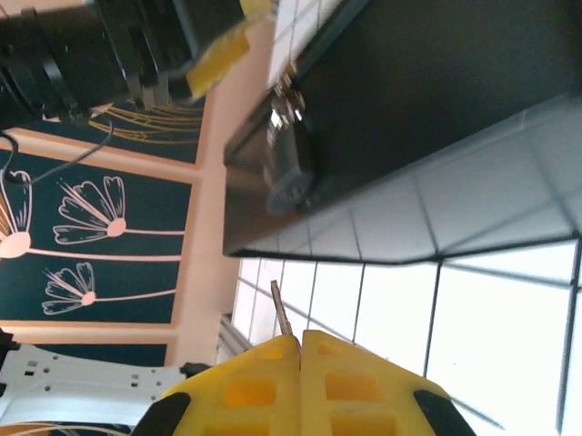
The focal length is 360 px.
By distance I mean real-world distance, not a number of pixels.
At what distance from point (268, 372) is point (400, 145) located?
79mm

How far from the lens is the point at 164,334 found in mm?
765

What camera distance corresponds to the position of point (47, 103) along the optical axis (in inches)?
7.92

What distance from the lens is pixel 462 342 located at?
27.0 centimetres

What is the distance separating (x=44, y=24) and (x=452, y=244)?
0.886 feet

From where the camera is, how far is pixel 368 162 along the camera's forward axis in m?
0.12

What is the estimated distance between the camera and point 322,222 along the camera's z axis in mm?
165

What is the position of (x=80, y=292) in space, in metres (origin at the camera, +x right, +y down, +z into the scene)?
(-0.409, 0.139, 0.694)

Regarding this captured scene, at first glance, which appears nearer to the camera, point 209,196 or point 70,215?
point 70,215

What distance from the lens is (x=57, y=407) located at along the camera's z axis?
1.184ft

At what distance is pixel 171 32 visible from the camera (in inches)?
7.35

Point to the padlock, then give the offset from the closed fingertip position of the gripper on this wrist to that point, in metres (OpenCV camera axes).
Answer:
(286, 159), offset (-0.004, -0.060, 0.056)

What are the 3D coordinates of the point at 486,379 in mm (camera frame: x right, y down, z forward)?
(138, 110, 249)

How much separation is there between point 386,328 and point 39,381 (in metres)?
0.34

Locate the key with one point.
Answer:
[282, 313]

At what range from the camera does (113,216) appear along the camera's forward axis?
2.342 ft

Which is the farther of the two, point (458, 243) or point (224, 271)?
point (224, 271)

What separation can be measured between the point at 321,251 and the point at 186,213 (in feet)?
1.94

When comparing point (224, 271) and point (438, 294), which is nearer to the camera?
point (438, 294)
